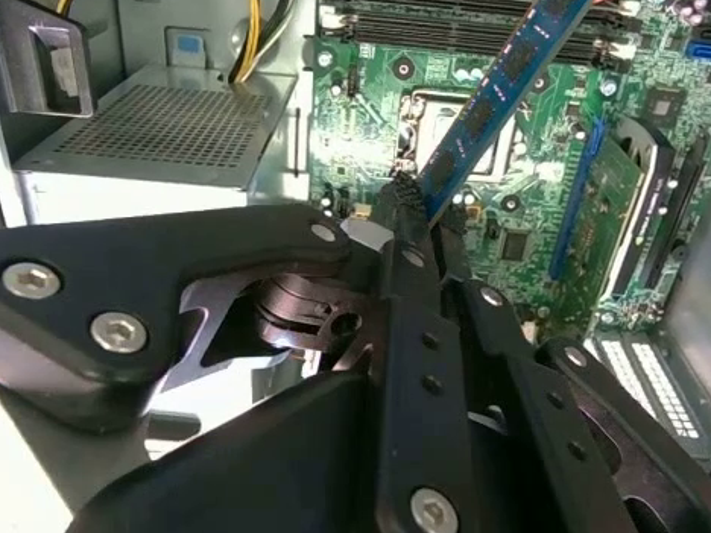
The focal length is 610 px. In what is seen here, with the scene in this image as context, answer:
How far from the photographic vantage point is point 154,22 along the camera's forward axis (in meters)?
0.33

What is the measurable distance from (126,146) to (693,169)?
0.997 ft

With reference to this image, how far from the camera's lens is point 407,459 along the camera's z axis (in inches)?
2.73

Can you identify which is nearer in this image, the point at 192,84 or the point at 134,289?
the point at 134,289

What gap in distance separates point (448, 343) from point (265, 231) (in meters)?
0.04

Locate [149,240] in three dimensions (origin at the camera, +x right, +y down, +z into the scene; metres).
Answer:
(-0.030, -0.004, 0.089)

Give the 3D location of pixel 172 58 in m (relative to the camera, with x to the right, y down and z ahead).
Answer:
(-0.103, -0.117, 0.340)

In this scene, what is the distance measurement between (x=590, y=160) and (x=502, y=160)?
0.05 metres

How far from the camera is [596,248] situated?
32.2 centimetres

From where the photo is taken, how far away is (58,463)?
2.63 inches

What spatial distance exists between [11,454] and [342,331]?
0.195ft

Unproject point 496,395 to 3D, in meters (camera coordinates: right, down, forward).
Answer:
(0.023, 0.021, 0.098)

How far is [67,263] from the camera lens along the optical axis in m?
0.08

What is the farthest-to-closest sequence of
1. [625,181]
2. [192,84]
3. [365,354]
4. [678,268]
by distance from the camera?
[678,268] > [192,84] > [625,181] > [365,354]

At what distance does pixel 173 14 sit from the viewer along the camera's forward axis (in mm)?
327

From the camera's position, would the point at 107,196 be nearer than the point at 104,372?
No

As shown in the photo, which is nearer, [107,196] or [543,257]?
[107,196]

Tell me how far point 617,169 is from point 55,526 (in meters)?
0.30

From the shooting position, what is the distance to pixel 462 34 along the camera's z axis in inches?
12.24

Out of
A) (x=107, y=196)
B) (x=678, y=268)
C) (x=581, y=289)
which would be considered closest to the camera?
(x=107, y=196)

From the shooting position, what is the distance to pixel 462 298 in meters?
0.12

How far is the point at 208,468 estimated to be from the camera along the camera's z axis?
0.07 meters
